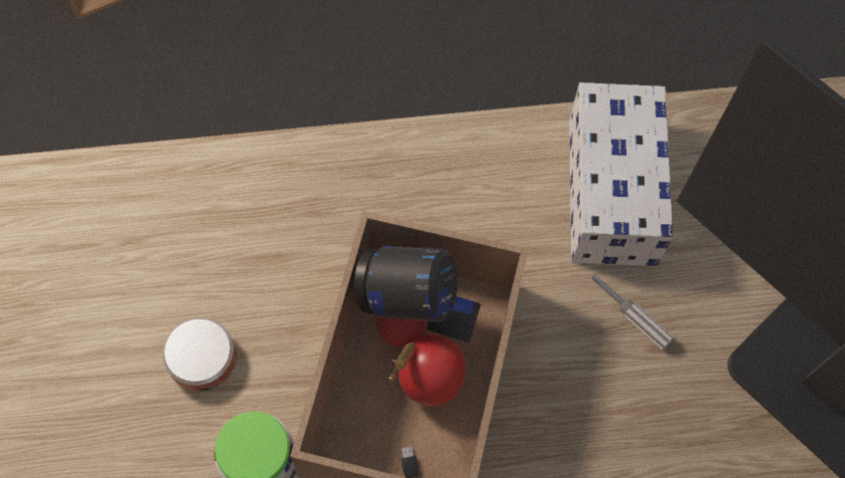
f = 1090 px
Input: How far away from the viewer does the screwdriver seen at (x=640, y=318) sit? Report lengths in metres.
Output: 1.34 m
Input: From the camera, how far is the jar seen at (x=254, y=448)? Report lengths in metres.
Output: 1.17 m
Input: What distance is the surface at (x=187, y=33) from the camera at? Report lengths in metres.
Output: 2.35 m
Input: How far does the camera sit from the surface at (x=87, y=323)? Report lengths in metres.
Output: 1.35 m
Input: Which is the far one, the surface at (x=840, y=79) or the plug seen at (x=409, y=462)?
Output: the surface at (x=840, y=79)
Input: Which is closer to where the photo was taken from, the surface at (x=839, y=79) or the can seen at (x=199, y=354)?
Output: the can seen at (x=199, y=354)
